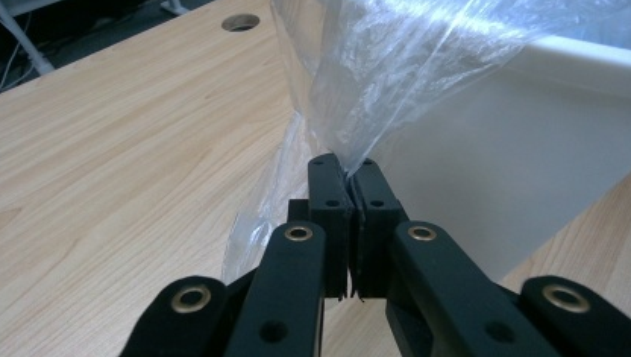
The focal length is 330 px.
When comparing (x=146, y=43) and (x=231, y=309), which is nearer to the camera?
(x=231, y=309)

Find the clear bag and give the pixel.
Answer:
(387,79)

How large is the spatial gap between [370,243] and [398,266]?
0.01 meters

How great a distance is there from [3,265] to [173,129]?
0.15 metres

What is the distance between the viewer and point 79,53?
167.5cm

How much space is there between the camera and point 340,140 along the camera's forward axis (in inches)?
4.78

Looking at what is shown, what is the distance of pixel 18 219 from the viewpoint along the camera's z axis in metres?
0.24

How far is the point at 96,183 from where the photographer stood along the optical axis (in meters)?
0.26

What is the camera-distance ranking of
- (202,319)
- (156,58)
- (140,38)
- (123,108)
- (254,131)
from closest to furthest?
1. (202,319)
2. (254,131)
3. (123,108)
4. (156,58)
5. (140,38)

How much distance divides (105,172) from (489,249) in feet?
0.91

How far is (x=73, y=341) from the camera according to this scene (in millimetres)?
186

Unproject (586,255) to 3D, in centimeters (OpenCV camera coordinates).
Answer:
(16.8, 4.8, 20.3)

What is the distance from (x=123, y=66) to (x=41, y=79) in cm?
8.8

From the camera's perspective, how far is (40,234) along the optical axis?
232mm

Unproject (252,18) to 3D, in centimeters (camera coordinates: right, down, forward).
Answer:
(-8.2, -20.8, 42.8)

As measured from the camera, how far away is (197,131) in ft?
0.96

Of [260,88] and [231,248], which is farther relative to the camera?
[260,88]

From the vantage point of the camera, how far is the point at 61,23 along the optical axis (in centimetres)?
172.0
